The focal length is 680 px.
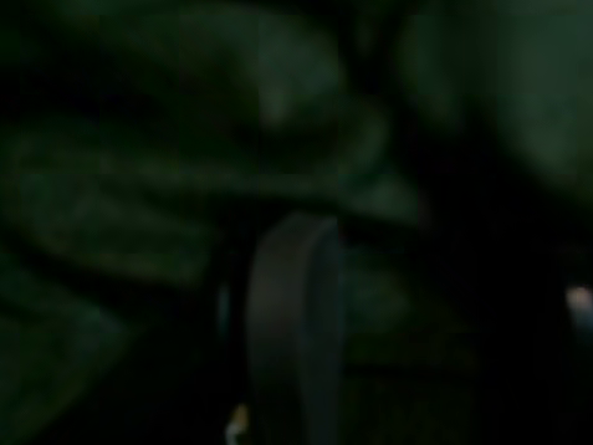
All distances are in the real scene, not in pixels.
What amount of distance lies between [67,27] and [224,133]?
0.093 ft

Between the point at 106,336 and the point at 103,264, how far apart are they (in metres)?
0.011

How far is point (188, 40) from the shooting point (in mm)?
108

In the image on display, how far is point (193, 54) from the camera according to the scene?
10.8 cm

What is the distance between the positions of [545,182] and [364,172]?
26 mm

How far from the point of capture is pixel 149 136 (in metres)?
0.110

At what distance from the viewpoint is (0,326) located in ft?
0.364

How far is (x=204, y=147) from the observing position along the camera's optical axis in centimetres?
10.8

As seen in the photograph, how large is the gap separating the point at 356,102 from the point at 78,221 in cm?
4.5

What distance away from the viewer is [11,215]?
4.37 inches

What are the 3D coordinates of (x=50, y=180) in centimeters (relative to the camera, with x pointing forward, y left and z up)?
(11.1, 3.6, 0.6)

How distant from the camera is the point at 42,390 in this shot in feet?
0.347

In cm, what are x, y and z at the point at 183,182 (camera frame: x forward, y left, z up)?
(10.7, 1.6, 0.6)

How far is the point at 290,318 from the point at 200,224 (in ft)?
0.098

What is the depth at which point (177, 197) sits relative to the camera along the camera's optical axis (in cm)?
10.7

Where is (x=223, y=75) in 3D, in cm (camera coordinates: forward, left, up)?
(10.7, 1.0, 2.1)

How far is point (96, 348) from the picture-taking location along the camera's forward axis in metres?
0.107
